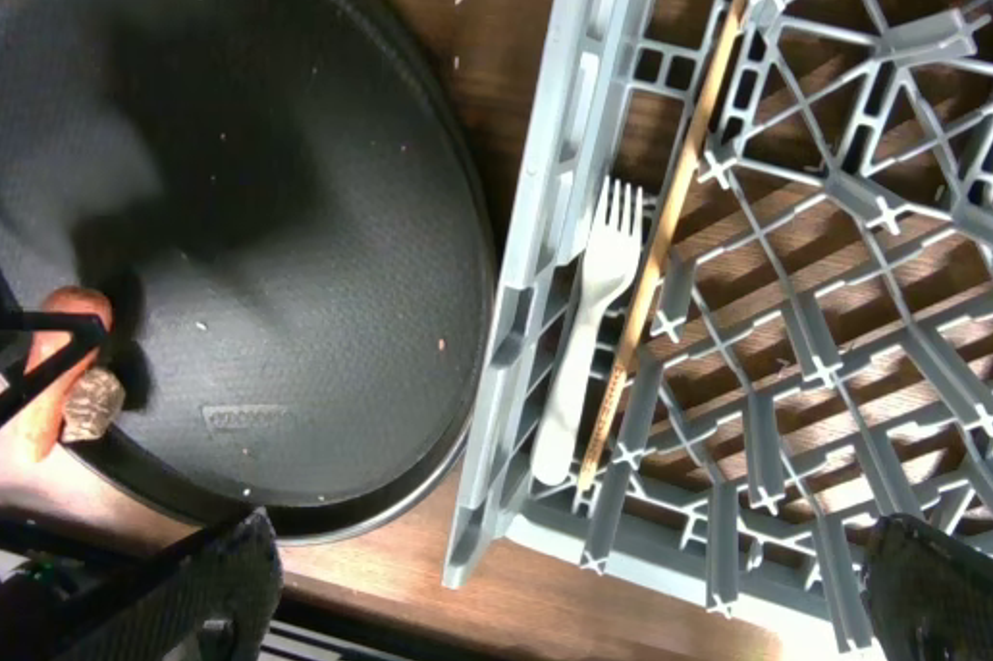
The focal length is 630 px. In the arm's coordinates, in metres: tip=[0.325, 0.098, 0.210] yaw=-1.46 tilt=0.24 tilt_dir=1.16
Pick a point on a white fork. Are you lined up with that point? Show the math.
White fork: at (589, 336)
Where the gripper would land: (667, 261)
Error right in the image ≈ -0.034 m
Error up in the image ≈ -0.035 m
Image right, in the arm's axes = (cos(yaw), sin(yaw)) = (cos(-1.46), sin(-1.46)) = (0.111, -0.994)
Image up, in the arm's axes = (-sin(yaw), cos(yaw)) = (0.994, 0.111)
Move = error right × image right + error up × image up = -0.034 × (0.111, -0.994) + (-0.035) × (0.994, 0.111) = (-0.039, 0.030) m
Goal = tip + move = (0.325, 0.098) + (-0.039, 0.030) = (0.286, 0.128) m
Length of the move = √((-0.039)² + 0.030²) = 0.049 m
Lined up (within 0.02 m)? 0.049 ≥ 0.02, so no
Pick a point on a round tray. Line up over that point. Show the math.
Round tray: at (232, 259)
Where the gripper would land: (667, 261)
Error right in the image ≈ -0.245 m
Error up in the image ≈ -0.015 m
Image right, in the arm's axes = (cos(yaw), sin(yaw)) = (cos(-1.46), sin(-1.46)) = (0.111, -0.994)
Image up, in the arm's axes = (-sin(yaw), cos(yaw)) = (0.994, 0.111)
Move = error right × image right + error up × image up = -0.245 × (0.111, -0.994) + (-0.015) × (0.994, 0.111) = (-0.042, 0.242) m
Goal = tip + move = (0.325, 0.098) + (-0.042, 0.242) = (0.283, 0.340) m
Length of the move = √((-0.042)² + 0.242²) = 0.246 m
Lined up already (within 0.02 m)? 0.246 ≥ 0.02, so no
